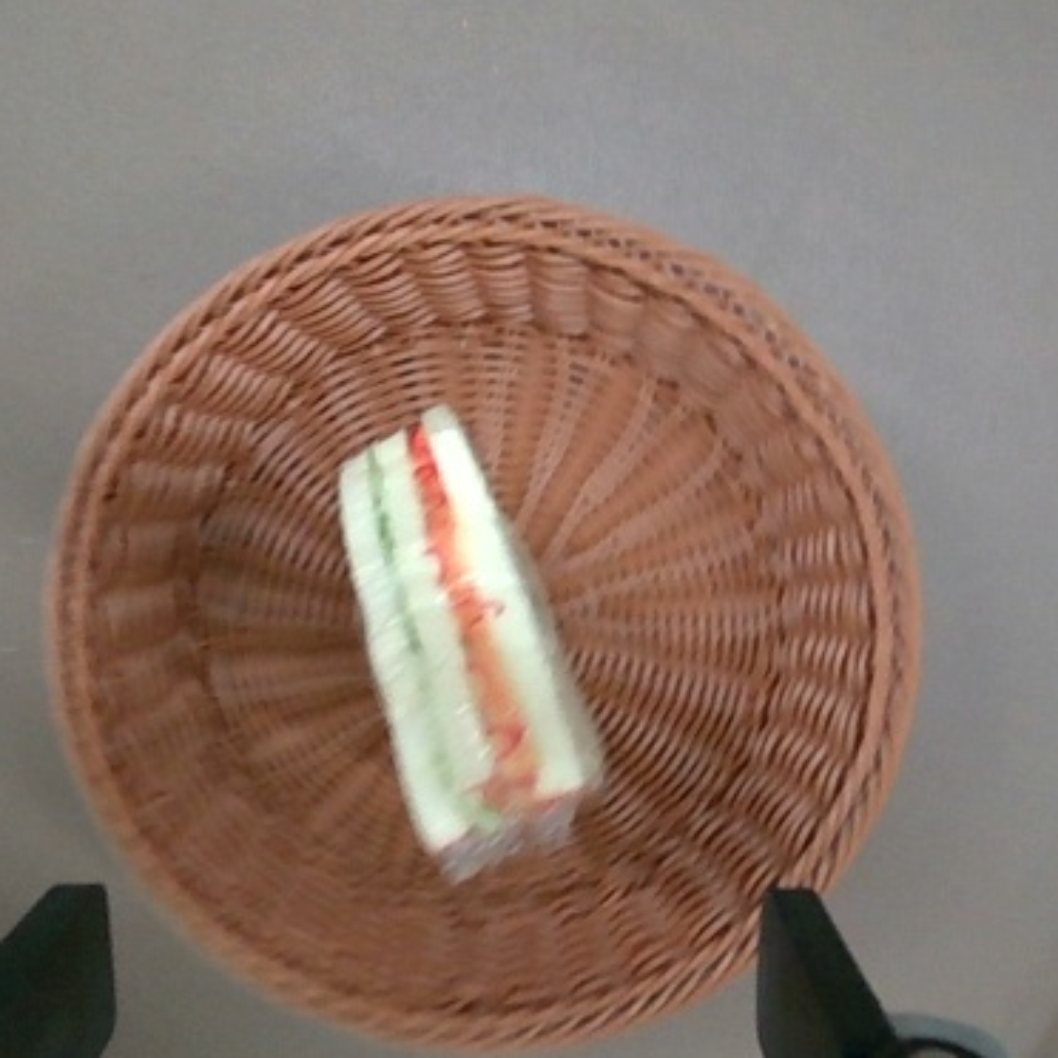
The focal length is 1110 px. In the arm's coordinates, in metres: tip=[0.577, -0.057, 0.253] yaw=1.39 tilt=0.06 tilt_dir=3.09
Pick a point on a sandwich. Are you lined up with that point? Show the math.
Sandwich: pixel (456, 641)
Going straight down, the gripper lands at: (484, 681)
Gap right in the picture ≈ -0.009 m
Gap up in the picture ≈ 0.010 m
Picture right, in the arm's axes = (cos(yaw), sin(yaw)) = (cos(1.39), sin(1.39)) = (0.180, 0.984)
Picture up, in the arm's axes = (-sin(yaw), cos(yaw)) = (-0.984, 0.180)
Move = gap right * picture right + gap up * picture up = -0.009 * (0.180, 0.984) + 0.010 * (-0.984, 0.180) = (-0.011, -0.007) m
Goal = tip + move = (0.577, -0.057) + (-0.011, -0.007) = (0.566, -0.064) m
Distance to move = sqrt((-0.011)^2 + (-0.007)^2) = 0.013 m
Lined up (within 0.02 m)? 0.013 < 0.02, so yes
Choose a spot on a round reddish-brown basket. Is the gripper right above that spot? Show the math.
Round reddish-brown basket: pixel (191, 595)
Going straight down, the gripper lands at: (484, 681)
Gap right in the picture ≈ -0.112 m
Gap up in the picture ≈ 0.012 m
Picture right, in the arm's axes = (cos(yaw), sin(yaw)) = (cos(1.39), sin(1.39)) = (0.180, 0.984)
Picture up, in the arm's axes = (-sin(yaw), cos(yaw)) = (-0.984, 0.180)
Move = gap right * picture right + gap up * picture up = -0.112 * (0.180, 0.984) + 0.012 * (-0.984, 0.180) = (-0.032, -0.108) m
Goal = tip + move = (0.577, -0.057) + (-0.032, -0.108) = (0.545, -0.165) m
Distance to move = sqrt((-0.032)^2 + (-0.108)^2) = 0.113 m
Lined up (within 0.02 m)? 0.113 >= 0.02, so no
